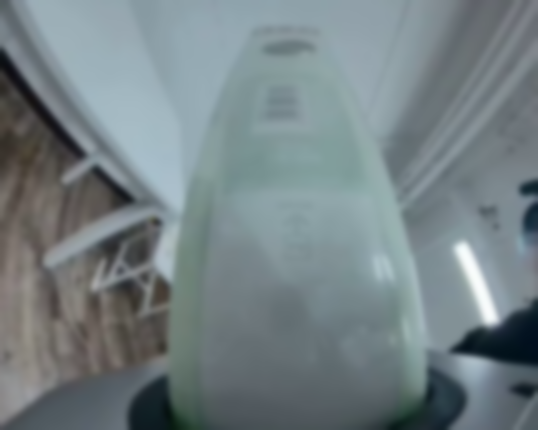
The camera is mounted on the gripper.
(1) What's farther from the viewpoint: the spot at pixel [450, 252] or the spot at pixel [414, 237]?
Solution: The spot at pixel [414, 237]
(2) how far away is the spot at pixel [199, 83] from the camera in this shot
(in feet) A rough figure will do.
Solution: 3 ft
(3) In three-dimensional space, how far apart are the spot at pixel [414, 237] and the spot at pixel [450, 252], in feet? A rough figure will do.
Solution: 2 ft
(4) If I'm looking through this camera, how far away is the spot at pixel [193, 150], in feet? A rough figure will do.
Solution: 4 ft
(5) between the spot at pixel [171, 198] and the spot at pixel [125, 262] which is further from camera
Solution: The spot at pixel [125, 262]
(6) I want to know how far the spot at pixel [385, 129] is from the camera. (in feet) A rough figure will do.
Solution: 5 ft
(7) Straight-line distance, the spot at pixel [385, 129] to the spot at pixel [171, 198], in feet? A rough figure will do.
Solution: 6 ft
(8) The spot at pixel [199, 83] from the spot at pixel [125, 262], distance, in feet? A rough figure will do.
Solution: 4 ft
